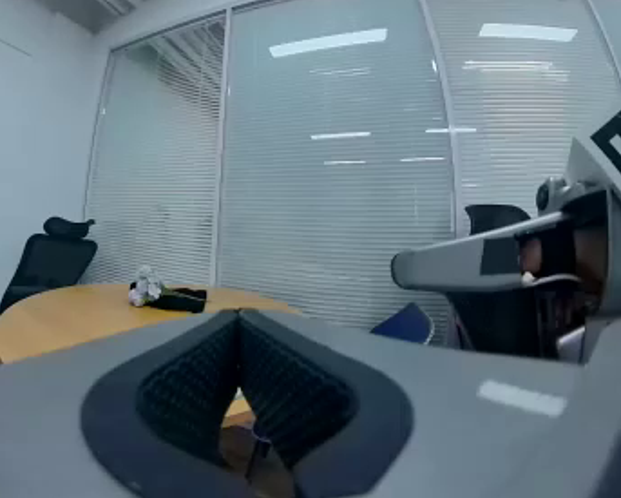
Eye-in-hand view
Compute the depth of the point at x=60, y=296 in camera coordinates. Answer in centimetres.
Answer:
about 74.6 cm
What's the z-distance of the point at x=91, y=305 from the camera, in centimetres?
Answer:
about 76.0 cm
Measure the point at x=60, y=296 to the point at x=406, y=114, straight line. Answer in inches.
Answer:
about 63.9 in
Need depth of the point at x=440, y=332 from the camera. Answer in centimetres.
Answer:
about 121.0 cm
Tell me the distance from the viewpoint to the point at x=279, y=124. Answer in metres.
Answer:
about 1.257 m
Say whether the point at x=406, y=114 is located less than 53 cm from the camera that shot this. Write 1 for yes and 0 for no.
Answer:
0
